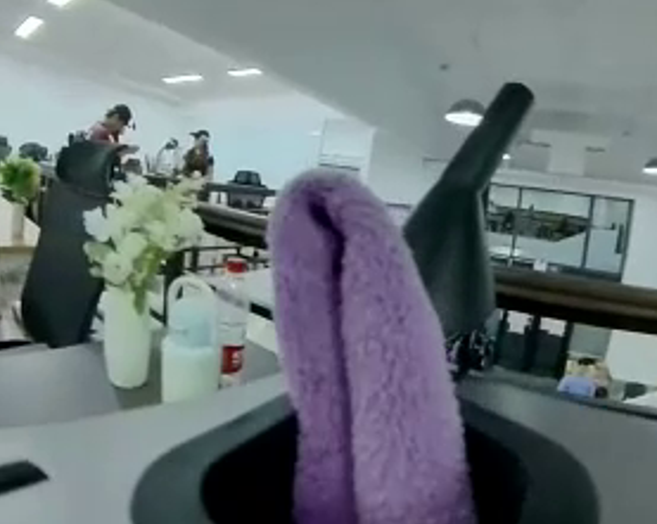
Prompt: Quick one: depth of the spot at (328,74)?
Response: It's 3.768 metres away.

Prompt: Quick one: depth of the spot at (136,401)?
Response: It's 0.550 metres away.

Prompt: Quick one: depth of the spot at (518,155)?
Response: It's 6.016 metres away.

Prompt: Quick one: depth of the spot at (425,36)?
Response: It's 3.678 metres away.

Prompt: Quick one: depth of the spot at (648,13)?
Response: It's 2.113 metres away.

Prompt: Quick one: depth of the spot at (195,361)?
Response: It's 0.495 metres away.

